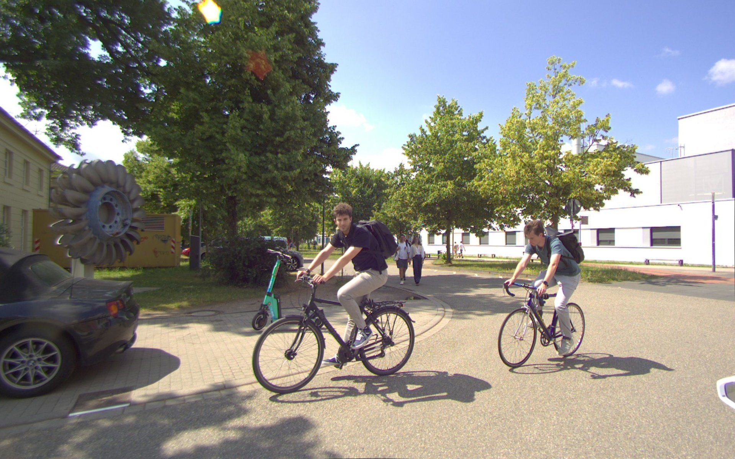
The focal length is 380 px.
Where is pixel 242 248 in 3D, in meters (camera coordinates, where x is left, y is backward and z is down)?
(3.63, -10.70, 0.43)

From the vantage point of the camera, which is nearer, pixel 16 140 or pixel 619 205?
pixel 16 140

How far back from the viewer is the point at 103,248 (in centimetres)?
912

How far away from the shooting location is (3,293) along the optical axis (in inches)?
137

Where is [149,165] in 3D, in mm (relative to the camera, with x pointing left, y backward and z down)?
(16123, -27467, -4659)

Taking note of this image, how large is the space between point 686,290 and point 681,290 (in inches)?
6.0

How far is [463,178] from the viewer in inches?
833

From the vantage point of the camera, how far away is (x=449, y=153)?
2053 cm

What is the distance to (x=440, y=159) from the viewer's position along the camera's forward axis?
2020 cm

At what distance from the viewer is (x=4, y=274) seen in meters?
3.51

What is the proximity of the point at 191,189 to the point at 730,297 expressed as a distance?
15.2m

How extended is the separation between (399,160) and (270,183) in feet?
43.1

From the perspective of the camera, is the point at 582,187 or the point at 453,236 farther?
the point at 453,236

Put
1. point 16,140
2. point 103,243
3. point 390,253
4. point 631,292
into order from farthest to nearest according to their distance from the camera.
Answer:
point 16,140 → point 631,292 → point 103,243 → point 390,253

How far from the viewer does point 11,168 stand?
891 inches

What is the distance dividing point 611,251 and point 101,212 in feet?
118

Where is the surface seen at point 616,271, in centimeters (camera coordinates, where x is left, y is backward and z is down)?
(-1033, -1581, 156)

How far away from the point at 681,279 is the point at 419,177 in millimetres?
14753

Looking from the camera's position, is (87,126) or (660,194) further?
(660,194)

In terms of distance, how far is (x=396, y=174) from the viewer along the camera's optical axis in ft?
77.2

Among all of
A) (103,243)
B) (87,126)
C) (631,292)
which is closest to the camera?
(103,243)

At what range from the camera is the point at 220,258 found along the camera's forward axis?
10.5 m

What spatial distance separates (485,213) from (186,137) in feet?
50.3
